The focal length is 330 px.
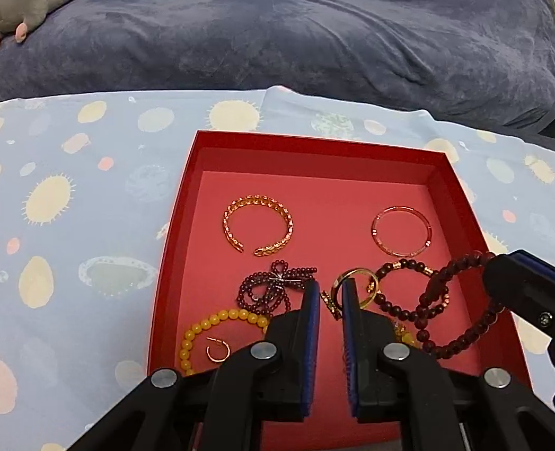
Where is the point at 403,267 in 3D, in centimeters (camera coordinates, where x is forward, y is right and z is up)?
(26.1, 10.6, -3.7)

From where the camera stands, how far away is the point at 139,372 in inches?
7.82

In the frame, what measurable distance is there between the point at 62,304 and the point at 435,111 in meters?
0.963

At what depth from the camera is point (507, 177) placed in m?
0.347

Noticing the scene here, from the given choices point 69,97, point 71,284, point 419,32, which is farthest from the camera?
point 419,32

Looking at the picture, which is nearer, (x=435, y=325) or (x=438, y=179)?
(x=435, y=325)

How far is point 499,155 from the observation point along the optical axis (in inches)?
14.61

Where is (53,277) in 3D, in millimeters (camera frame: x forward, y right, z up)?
(230, -194, -48)

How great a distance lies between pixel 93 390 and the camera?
184 mm

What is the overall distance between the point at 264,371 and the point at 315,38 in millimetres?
800

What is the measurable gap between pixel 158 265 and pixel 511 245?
344 millimetres

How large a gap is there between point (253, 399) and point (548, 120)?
4.310ft

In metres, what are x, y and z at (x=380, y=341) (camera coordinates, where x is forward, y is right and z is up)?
(0.085, 0.028, -0.033)

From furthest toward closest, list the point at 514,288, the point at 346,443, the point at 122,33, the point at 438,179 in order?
the point at 122,33 > the point at 438,179 > the point at 346,443 > the point at 514,288

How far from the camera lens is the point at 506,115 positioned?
0.834 meters

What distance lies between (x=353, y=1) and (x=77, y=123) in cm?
88.2

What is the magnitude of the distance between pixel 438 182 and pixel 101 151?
0.361 metres

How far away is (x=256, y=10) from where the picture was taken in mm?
707

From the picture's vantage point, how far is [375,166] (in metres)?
0.302

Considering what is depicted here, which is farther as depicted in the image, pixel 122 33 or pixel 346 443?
pixel 122 33

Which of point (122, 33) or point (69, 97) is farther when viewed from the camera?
point (122, 33)

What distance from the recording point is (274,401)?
70 millimetres

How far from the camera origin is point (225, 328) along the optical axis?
0.224m
